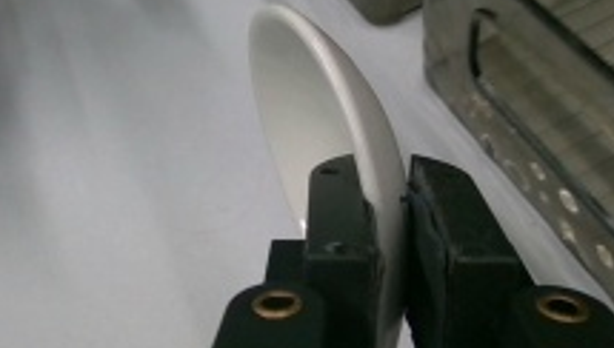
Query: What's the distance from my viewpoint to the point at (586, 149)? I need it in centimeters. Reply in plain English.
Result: From the viewpoint of this photo, the point at (586, 149) is 15.6 cm away.
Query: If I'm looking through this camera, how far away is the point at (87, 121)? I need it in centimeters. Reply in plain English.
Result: Along the camera's viewing axis, the point at (87, 121) is 25.3 cm out.
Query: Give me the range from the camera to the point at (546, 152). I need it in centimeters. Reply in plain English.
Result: Seen from the camera, the point at (546, 152) lies at a depth of 17.4 cm.
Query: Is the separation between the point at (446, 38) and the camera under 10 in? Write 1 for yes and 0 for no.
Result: 1
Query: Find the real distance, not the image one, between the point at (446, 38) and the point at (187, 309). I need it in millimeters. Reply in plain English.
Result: The distance of the point at (446, 38) from the point at (187, 309) is about 121 mm.
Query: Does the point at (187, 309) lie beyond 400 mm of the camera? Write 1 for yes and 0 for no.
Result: 0
